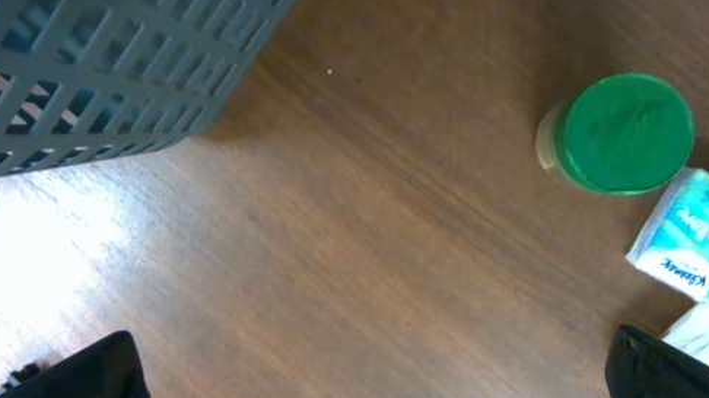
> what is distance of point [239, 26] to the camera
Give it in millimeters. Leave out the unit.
290
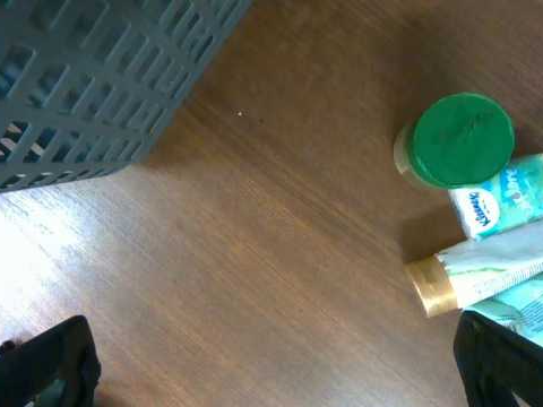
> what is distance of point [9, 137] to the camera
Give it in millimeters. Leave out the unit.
190
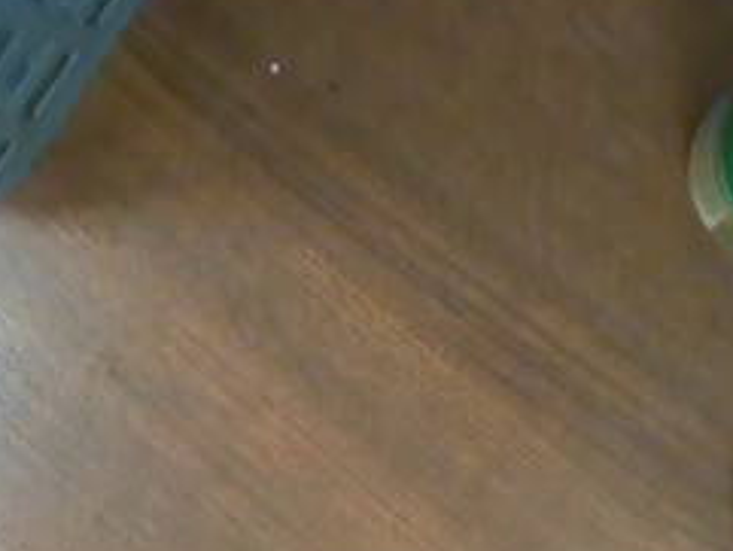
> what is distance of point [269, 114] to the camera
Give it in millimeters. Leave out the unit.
366
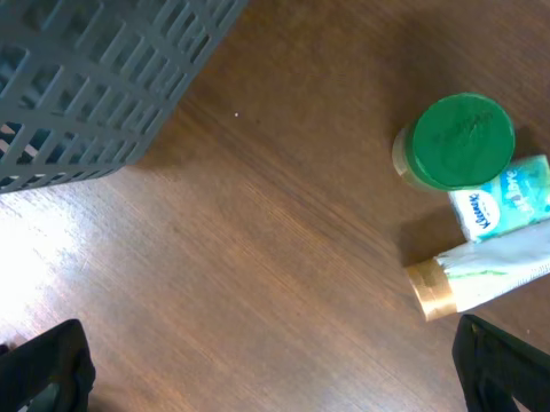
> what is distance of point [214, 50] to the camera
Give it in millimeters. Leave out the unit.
360
